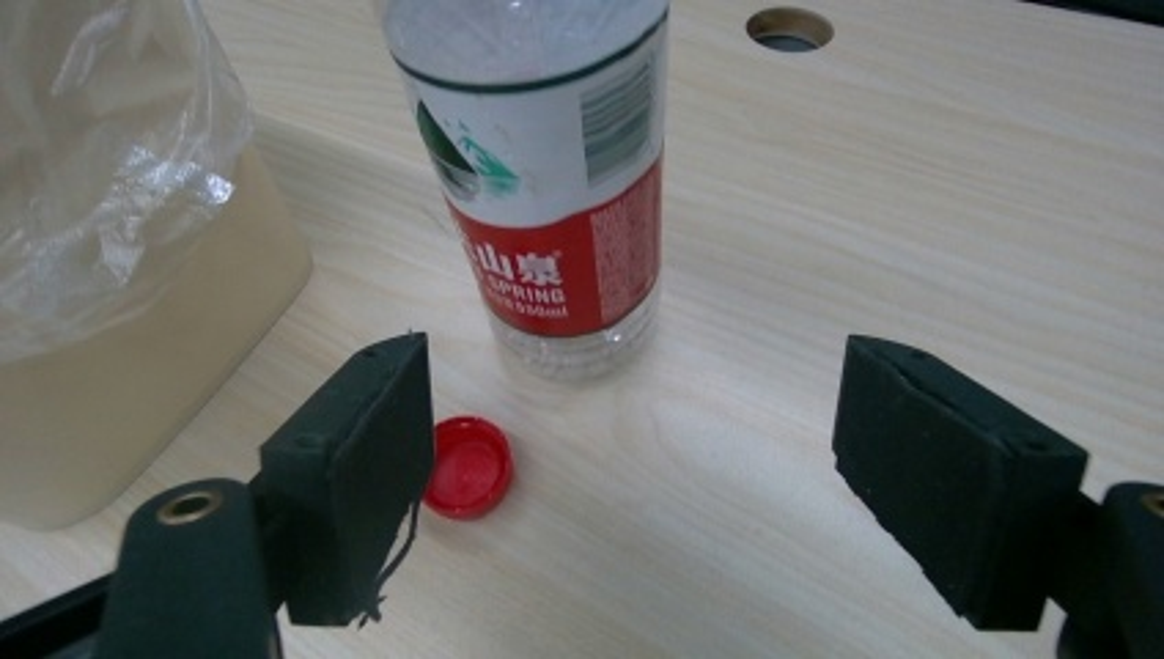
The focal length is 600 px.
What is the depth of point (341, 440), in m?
0.069
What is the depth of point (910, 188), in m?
0.267
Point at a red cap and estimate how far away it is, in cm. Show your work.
Location: (470, 479)
Endpoints: (469, 418), (469, 517)
Span in pixels = 517 − 418 = 99 px
Actual span ≈ 3.2 cm
Distance = focal length × actual span / span in pixels = 600 × 3.2 / 99 = 19.4 cm
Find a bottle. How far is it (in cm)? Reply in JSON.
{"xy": [536, 75], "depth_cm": 11.4}
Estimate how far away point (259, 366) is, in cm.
23.0
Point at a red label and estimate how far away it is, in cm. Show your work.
Location: (566, 273)
Endpoints: (478, 279), (660, 236)
Span in pixels = √((660 − 478)² + (279 − 236)²) = 187 px
Actual span ≈ 5.5 cm
Distance = focal length × actual span / span in pixels = 600 × 5.5 / 187 = 17.6 cm
